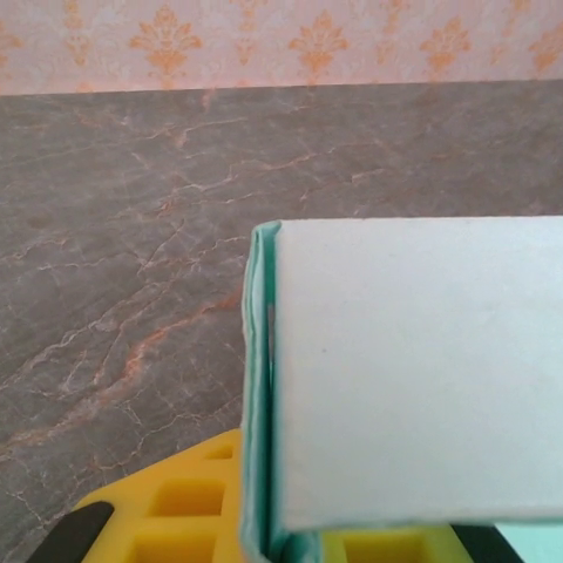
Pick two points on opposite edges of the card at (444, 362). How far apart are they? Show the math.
Real size ≈ 3.6 cm
Opposite edges: (443, 218), (447, 521)
Size in pixels = sqrt((447 - 443)^2 + (521 - 218)^2) = 303 px
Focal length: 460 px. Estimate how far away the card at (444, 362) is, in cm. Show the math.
Depth = focal length * real size / size in pixels = 460 * 3.6 / 303 = 5.5 cm
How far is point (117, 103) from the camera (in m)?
0.384
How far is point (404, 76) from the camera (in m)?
0.487
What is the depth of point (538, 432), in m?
0.048
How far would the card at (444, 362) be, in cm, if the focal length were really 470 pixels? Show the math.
Depth = focal length * real size / size in pixels = 470 * 3.6 / 303 = 5.6 cm
